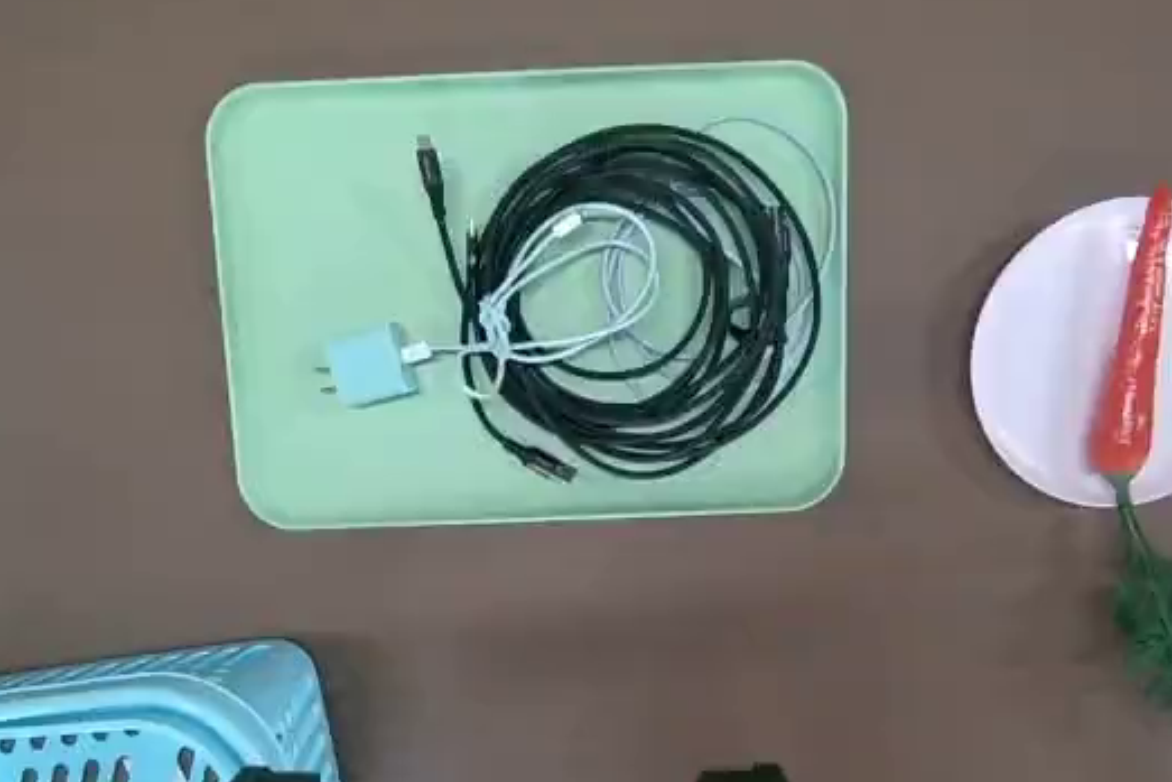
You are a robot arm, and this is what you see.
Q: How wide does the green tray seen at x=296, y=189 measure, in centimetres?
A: Probably around 26.9 centimetres.
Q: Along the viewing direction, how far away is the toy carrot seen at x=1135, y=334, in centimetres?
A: Somewhere near 51.1 centimetres.
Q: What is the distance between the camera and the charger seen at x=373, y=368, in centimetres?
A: About 52.8 centimetres from the camera.
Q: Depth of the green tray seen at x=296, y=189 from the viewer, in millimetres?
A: Looks like 522 millimetres.
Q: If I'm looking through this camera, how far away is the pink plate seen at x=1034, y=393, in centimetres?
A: Roughly 53.2 centimetres.
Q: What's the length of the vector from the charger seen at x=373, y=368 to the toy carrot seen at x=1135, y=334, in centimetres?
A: Roughly 45.7 centimetres in a straight line.
